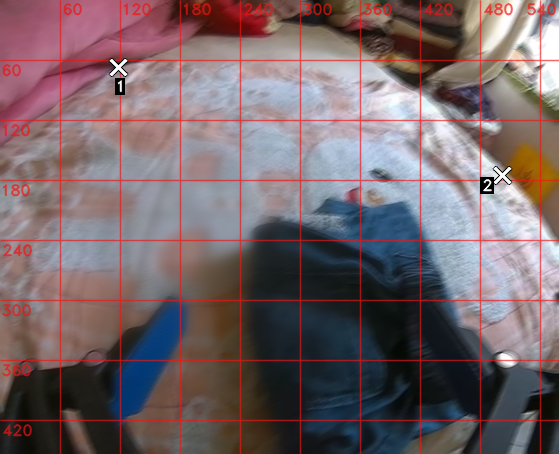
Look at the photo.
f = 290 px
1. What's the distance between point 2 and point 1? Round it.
about 90 centimetres
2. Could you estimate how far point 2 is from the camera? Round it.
about 46 centimetres
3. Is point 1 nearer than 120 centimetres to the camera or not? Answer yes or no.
yes
